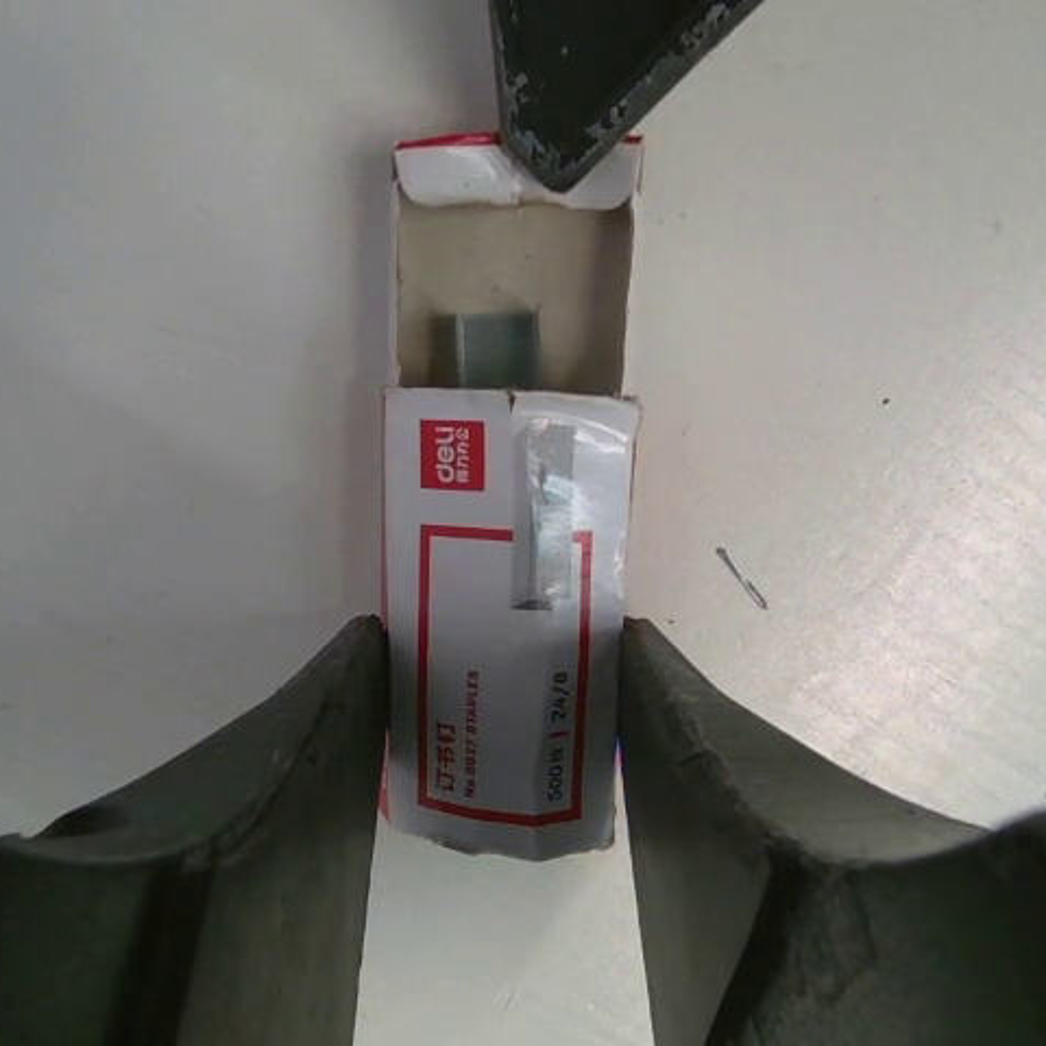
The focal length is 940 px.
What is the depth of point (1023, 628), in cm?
15.2
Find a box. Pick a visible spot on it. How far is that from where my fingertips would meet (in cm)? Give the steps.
Where the fingertips would meet: at (502, 640), depth ≈ 14.9 cm
Box: at (511, 458), depth ≈ 13.1 cm
Forward = object depth − fingertip depth = 13.1 − 14.9 = -1.8 cm
Right of the fingertips ≈ 0.1 cm
Down from the fingertips ≈ -2.7 cm
Distance = √(forward² + right² + down²) = √((-1.8)² + 0.1² + (-2.7)²) = 3.2 cm
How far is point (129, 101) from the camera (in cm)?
14.2
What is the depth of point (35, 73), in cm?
14.1
